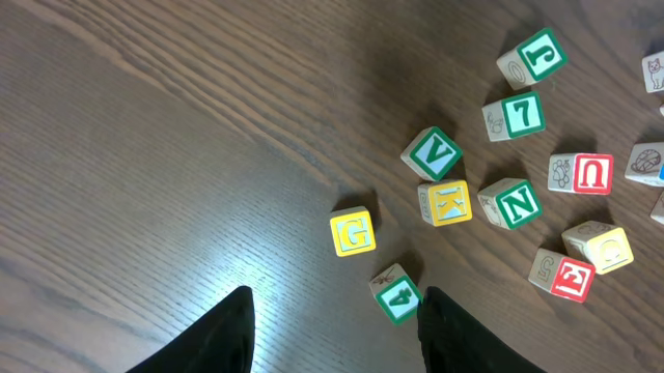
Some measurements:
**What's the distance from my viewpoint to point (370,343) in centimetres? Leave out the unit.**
28.8

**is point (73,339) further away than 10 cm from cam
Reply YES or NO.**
YES

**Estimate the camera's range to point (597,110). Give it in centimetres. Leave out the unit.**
28.1

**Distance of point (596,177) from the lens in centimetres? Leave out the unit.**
25.4

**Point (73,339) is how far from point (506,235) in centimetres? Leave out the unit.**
37.8

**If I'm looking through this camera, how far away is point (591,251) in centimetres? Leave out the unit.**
25.7

